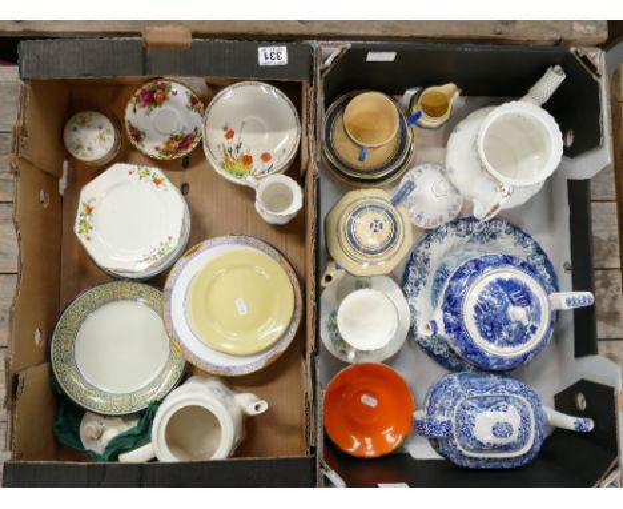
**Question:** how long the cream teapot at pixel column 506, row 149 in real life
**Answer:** 0.24 m

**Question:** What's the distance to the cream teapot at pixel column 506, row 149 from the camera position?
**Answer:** 1.46 m

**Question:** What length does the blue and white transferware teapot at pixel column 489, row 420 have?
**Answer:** 0.26 m

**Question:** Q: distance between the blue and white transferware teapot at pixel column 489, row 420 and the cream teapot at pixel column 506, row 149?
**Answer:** 0.42 m

